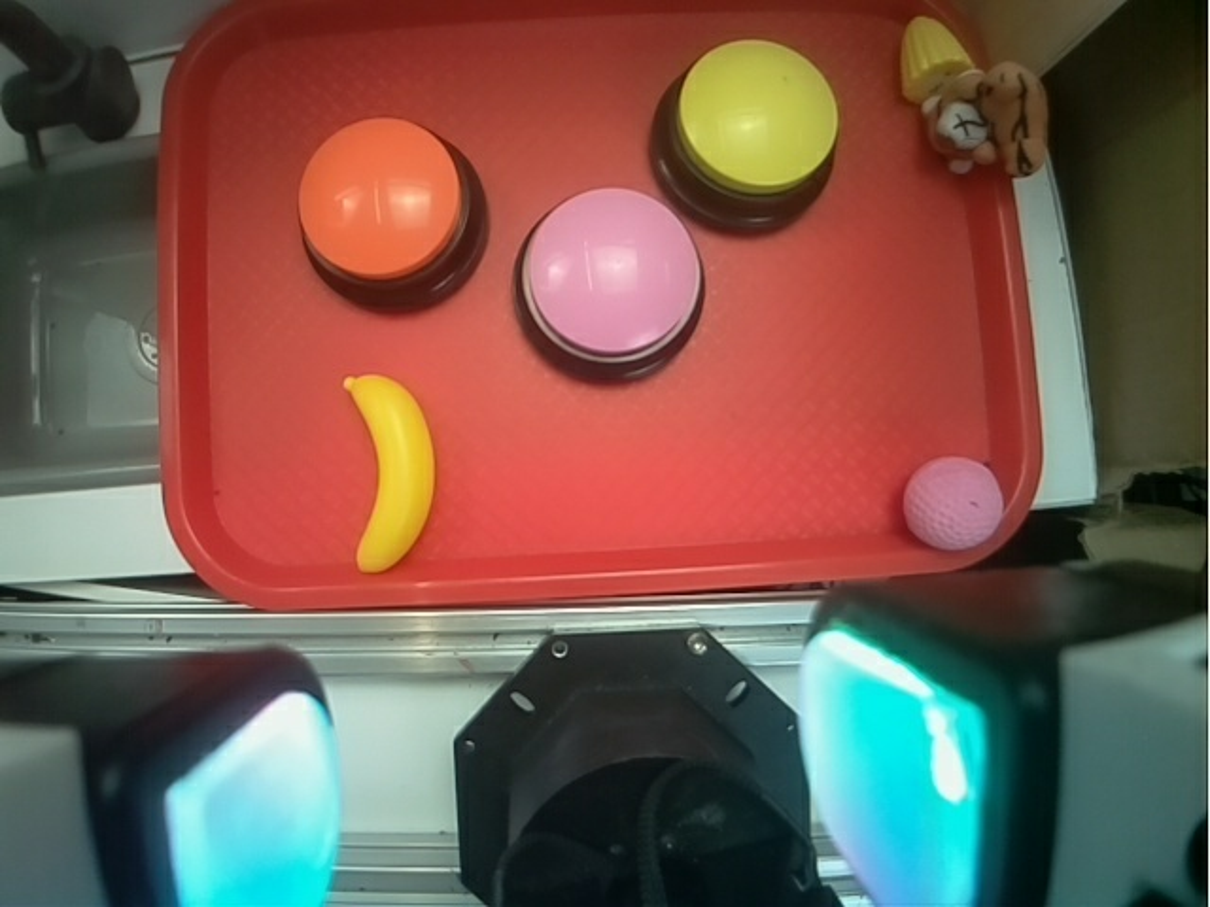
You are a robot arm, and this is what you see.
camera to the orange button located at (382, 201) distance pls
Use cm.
26.0 centimeters

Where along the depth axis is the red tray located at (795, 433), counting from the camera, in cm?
29.4 centimeters

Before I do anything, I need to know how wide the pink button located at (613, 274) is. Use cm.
7.9 centimeters

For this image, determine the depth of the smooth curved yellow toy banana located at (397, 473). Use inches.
10.7 inches

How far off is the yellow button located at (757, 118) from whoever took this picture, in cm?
26.4 centimeters

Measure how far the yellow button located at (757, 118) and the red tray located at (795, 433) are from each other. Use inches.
5.6 inches

